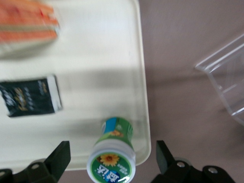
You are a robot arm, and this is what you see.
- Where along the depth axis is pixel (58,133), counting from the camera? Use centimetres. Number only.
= 24.6
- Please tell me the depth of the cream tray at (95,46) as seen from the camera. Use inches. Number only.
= 8.1
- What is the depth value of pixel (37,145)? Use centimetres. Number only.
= 25.3
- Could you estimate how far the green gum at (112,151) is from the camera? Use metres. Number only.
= 0.152
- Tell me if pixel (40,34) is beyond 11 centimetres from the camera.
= Yep
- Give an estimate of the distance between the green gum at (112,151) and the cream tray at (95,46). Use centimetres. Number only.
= 14.0
